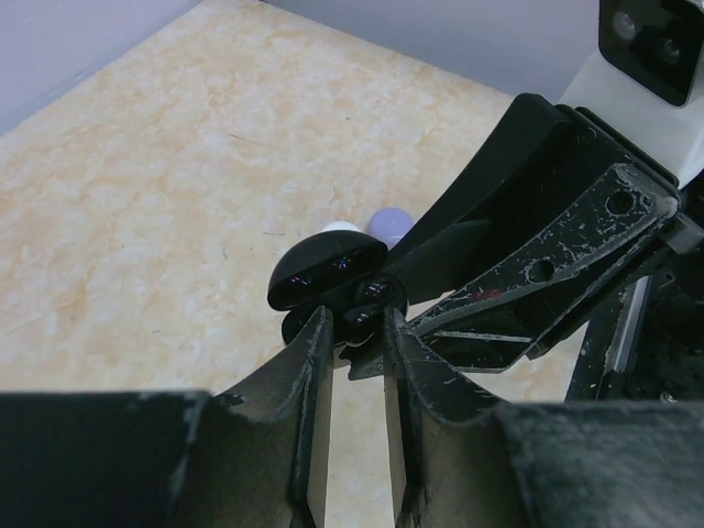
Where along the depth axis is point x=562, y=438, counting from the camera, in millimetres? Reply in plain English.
Point x=562, y=438 lies at roughly 32 mm from the camera.
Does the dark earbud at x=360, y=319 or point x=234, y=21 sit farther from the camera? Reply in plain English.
Measured from the camera, the farther of the dark earbud at x=360, y=319 and point x=234, y=21 is point x=234, y=21.
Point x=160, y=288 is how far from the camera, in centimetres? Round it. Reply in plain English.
Point x=160, y=288 appears at a camera distance of 43 cm.
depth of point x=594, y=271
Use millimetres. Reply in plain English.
The depth of point x=594, y=271 is 152 mm.
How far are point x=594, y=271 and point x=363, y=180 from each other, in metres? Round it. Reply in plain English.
The straight-line distance between point x=594, y=271 and point x=363, y=180 is 0.38 m.
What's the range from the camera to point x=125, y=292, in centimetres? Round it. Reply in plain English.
From the viewpoint of this photo, point x=125, y=292 is 42 cm away.
